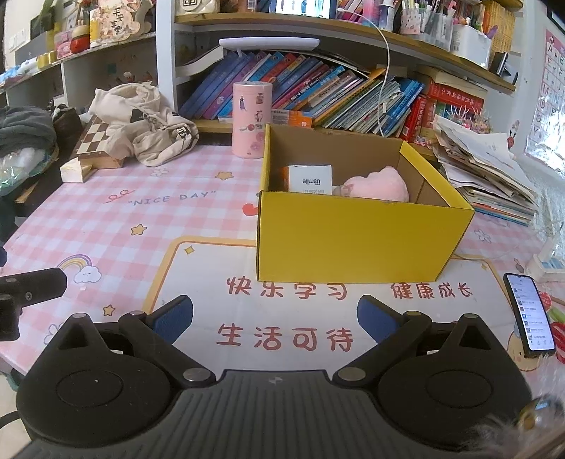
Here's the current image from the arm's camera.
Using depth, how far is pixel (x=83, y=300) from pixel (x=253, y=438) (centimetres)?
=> approximately 31.8 cm
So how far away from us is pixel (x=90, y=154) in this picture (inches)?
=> approximately 18.9 in
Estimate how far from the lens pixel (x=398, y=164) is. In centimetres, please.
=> approximately 42.3 cm
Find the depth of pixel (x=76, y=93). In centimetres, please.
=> approximately 61.1 cm
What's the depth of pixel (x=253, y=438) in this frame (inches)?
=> approximately 1.5 in
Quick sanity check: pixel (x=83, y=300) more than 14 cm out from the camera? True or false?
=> true
